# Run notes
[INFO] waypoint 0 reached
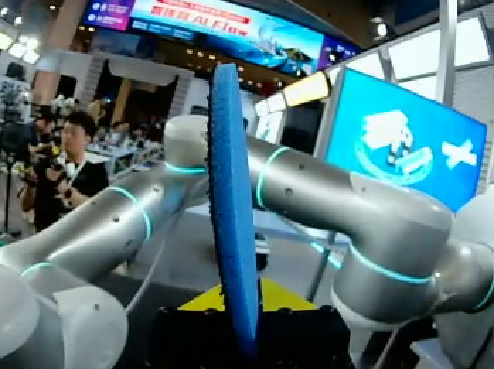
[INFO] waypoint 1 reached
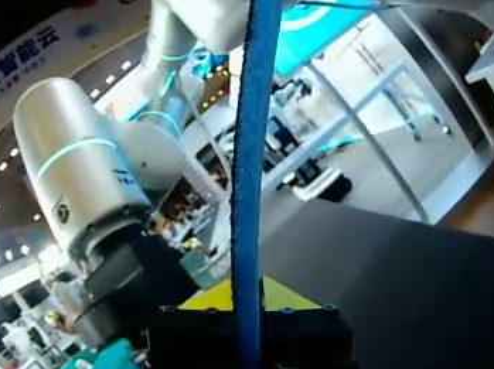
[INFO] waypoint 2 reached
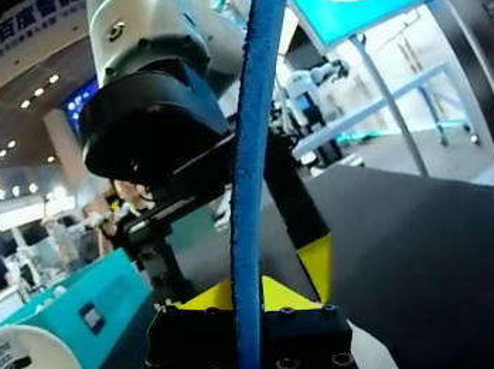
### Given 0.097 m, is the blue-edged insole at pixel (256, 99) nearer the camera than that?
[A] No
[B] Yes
B

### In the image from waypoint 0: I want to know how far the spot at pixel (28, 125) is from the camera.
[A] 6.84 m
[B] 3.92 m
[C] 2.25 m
C

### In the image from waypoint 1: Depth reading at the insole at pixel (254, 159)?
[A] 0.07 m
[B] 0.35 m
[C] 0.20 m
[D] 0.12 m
A

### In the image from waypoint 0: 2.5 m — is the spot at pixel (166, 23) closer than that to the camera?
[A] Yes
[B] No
B

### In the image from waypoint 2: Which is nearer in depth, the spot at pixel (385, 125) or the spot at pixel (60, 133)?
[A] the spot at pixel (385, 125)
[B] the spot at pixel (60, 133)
A

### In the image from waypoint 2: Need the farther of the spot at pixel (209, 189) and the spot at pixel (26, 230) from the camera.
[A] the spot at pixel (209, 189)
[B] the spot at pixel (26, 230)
B

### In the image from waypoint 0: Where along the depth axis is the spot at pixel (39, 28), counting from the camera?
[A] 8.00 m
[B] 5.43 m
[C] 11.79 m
B

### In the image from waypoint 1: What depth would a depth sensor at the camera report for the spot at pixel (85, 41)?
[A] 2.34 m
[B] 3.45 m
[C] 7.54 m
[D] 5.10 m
D

